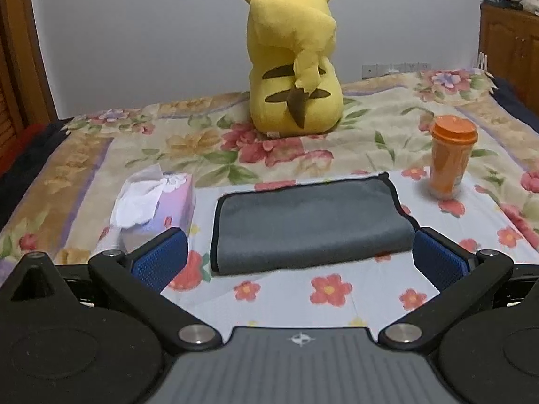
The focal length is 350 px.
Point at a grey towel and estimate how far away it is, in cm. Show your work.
Pixel: (309, 224)
Endpoints: (212, 237), (405, 214)
Span in pixels = √((405 - 212)² + (237 - 214)²) = 194 px
Real span ≈ 29.2 cm
Distance from the camera = focal length · real span / span in pixels = 350 · 29.2 / 194 = 52.7 cm
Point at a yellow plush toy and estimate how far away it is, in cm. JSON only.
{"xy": [295, 69], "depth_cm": 74.5}
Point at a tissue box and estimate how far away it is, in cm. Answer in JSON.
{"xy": [162, 207], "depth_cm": 47.9}
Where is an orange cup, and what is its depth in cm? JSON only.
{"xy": [452, 156], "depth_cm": 52.0}
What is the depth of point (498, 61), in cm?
168.1
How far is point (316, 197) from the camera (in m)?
0.577
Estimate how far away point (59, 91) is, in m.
1.611
